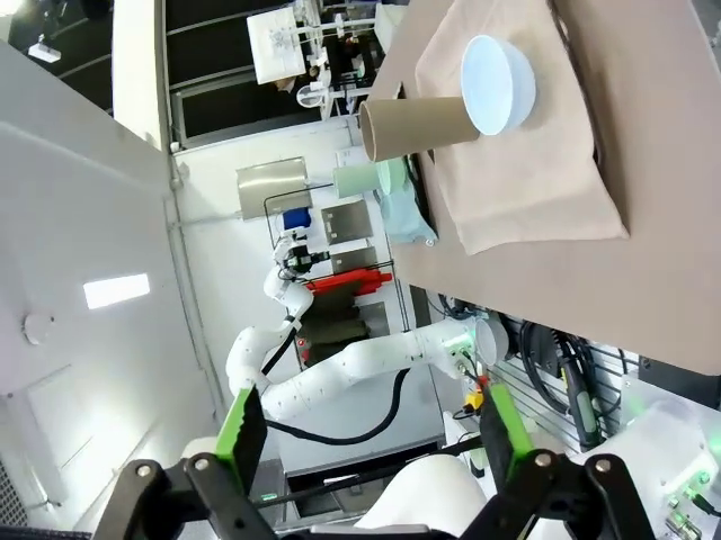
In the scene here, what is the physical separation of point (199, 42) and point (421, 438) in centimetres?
525.4

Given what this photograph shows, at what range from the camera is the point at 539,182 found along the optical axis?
0.428 metres

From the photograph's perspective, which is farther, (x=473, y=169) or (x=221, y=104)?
(x=221, y=104)

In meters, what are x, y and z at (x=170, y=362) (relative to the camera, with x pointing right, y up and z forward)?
(-1.712, -0.763, 3.325)

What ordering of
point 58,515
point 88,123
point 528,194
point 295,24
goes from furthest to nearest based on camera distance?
point 295,24 > point 88,123 > point 58,515 > point 528,194

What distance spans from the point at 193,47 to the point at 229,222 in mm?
2053

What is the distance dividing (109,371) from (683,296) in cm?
277.7

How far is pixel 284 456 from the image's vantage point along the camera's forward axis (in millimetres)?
4442

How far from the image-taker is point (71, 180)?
2014 mm

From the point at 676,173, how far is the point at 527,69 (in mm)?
206

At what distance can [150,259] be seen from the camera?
127.60 inches

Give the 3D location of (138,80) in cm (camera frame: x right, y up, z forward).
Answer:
(-236.8, 207.9, 350.8)

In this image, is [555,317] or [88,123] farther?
[88,123]

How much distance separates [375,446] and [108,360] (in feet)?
10.673

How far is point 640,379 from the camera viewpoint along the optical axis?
489 mm

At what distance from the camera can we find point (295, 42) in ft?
9.393

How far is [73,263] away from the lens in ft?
6.554

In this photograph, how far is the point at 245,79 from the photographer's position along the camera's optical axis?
13.056 ft

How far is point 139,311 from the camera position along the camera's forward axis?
285.0 centimetres

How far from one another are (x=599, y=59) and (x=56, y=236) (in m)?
2.466

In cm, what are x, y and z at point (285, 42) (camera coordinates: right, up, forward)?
(-61.3, 187.5, 284.9)

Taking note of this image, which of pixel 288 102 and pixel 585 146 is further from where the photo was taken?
pixel 288 102

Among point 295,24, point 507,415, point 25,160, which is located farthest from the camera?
point 295,24
